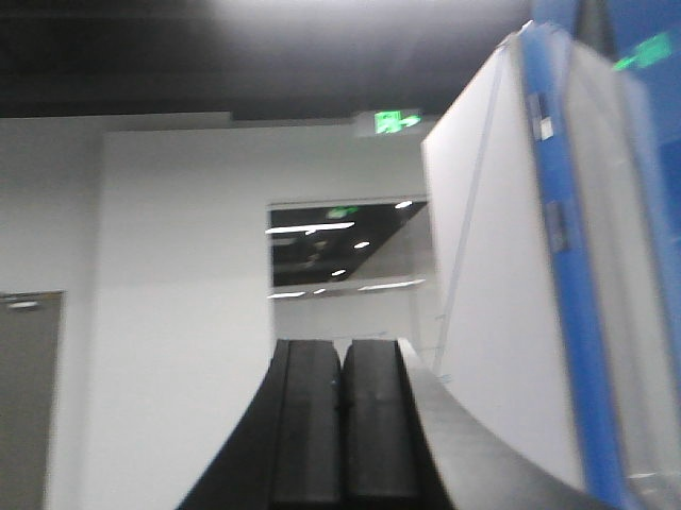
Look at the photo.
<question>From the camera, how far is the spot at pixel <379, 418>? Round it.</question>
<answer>Roughly 0.09 meters.</answer>
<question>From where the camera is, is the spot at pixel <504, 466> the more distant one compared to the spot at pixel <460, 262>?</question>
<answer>Nope.</answer>
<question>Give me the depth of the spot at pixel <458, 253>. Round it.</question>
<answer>Roughly 1.47 meters.</answer>
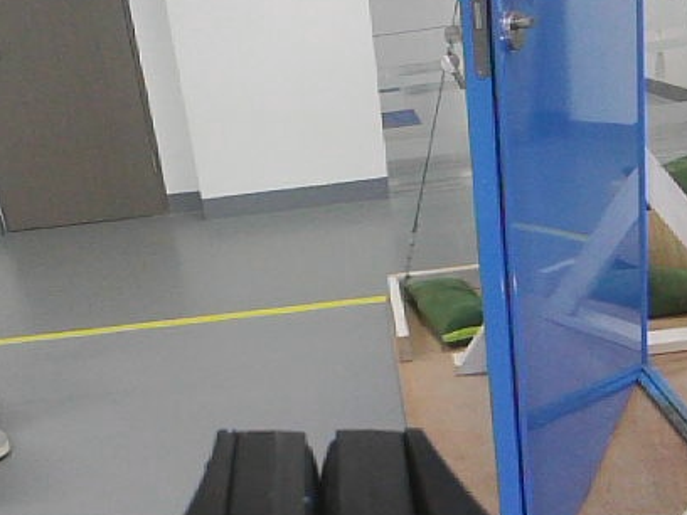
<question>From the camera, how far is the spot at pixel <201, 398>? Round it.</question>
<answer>Roughly 2.33 meters.</answer>
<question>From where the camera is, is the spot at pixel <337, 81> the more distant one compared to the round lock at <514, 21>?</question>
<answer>Yep.</answer>
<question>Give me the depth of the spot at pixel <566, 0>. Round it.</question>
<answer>Roughly 1.39 meters.</answer>
